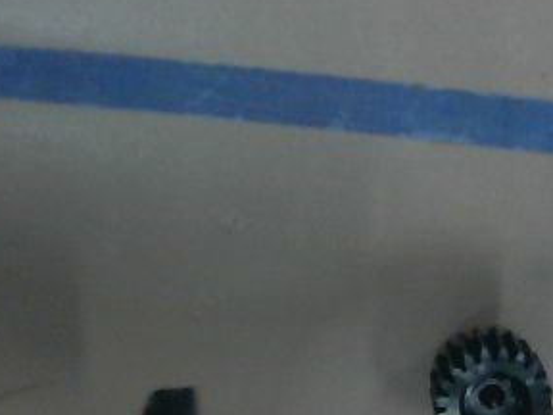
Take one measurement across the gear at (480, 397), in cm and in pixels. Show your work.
Actual size ~ 2.1 cm
Edges: (434, 409), (548, 381)
Size in the image = sqrt((548 - 434)**2 + (409 - 381)**2) = 117 px
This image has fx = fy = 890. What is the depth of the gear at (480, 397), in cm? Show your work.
Depth = focal length * actual size / size in the image = 890 * 2.1 / 117 = 16.0 cm
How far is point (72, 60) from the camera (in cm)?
16.4
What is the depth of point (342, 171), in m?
0.167
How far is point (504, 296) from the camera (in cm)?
17.0
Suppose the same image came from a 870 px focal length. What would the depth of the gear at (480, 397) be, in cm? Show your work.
Depth = focal length * actual size / size in the image = 870 * 2.1 / 117 = 15.6 cm
